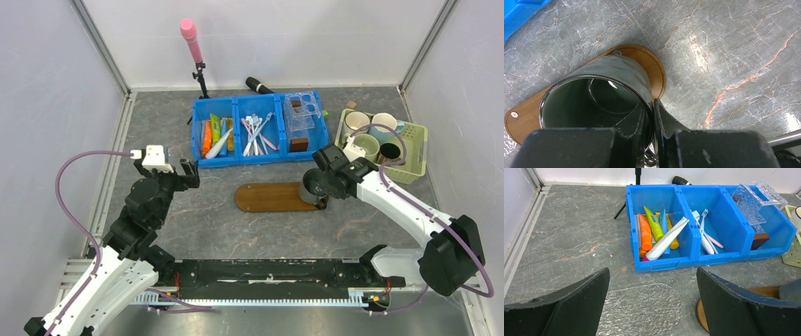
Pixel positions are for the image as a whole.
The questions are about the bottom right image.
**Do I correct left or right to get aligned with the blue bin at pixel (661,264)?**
right

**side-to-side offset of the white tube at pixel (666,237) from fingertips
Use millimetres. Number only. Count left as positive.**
-33

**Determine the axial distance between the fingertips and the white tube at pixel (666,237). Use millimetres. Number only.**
188

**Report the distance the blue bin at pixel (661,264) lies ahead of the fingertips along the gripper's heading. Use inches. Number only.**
5.3

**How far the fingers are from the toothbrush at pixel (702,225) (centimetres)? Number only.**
37.4

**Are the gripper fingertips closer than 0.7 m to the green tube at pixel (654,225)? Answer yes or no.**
Yes

